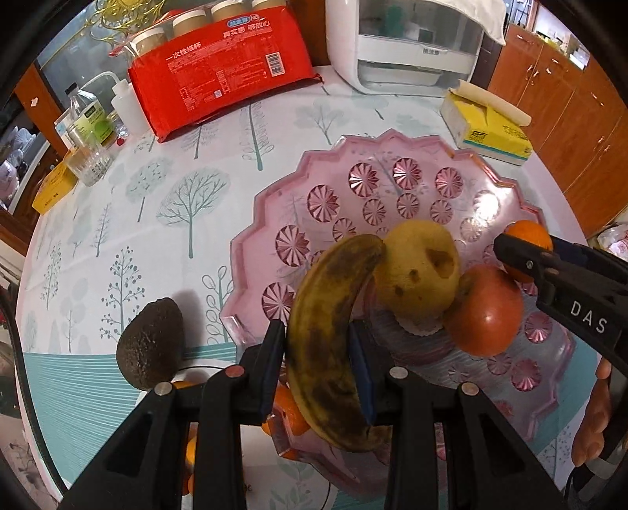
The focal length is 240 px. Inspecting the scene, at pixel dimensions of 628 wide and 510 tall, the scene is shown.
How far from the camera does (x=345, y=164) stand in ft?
0.596

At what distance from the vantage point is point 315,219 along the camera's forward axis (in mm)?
181

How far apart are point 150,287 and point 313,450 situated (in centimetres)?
21.5

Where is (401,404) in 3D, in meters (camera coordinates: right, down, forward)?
(0.028, 0.044, 0.064)

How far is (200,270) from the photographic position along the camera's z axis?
0.704ft

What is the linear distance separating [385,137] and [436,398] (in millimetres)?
195

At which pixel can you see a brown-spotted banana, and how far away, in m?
[334,337], 0.110 m

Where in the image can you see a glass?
(88, 163)

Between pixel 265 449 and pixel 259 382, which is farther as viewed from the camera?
pixel 265 449

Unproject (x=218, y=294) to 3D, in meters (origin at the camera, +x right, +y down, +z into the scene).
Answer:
(-0.084, 0.026, 0.205)

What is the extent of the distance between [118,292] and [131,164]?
23.6cm

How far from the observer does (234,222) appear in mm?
233

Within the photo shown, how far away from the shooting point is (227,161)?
270 mm

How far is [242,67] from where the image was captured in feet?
0.853

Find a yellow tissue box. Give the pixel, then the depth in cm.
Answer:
(487,125), 22.1 cm

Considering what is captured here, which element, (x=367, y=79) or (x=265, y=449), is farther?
(x=367, y=79)

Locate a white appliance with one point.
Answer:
(404, 42)

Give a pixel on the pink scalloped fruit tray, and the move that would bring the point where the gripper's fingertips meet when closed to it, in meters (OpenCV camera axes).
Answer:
(274, 204), offset (-0.026, -0.077, 0.030)

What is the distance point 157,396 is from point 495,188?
27.5cm

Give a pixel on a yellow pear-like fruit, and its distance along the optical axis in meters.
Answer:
(422, 267), 0.139 meters

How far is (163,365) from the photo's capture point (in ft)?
0.479

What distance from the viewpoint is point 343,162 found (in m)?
0.181

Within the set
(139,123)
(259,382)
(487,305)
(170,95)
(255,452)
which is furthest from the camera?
(139,123)
